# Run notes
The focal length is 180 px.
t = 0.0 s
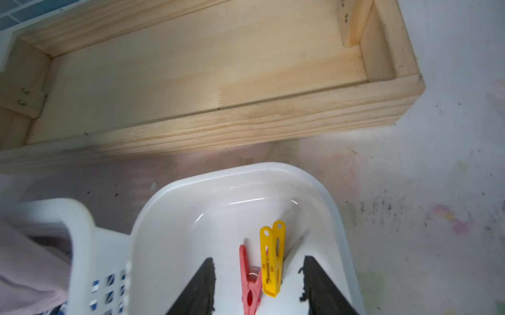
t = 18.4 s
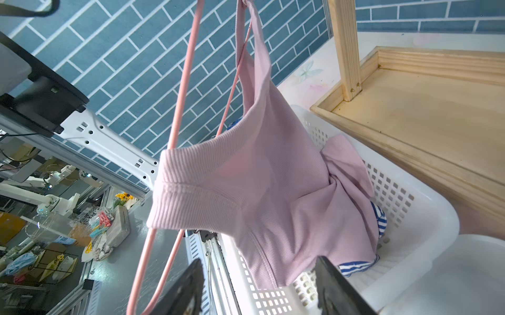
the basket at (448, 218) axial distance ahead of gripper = 8 cm
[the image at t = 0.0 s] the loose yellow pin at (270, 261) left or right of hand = right
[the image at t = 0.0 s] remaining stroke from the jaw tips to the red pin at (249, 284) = 3 cm
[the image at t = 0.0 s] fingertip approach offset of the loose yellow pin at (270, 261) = 3 cm
